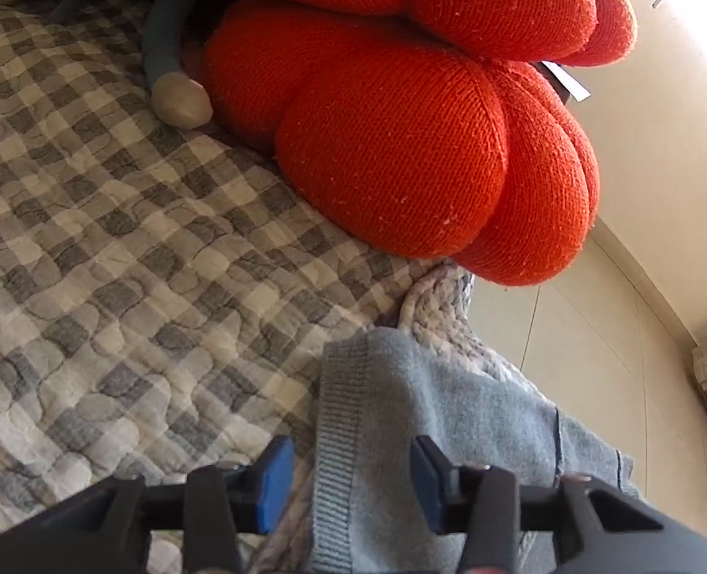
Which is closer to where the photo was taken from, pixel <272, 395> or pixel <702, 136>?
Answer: pixel <272, 395>
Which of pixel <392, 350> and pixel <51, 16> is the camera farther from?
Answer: pixel <51, 16>
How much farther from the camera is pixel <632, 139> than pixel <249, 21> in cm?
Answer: roughly 141.2 centimetres
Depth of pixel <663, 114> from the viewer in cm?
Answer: roughly 156.5 centimetres
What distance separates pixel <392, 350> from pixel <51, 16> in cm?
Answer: roughly 36.7 centimetres
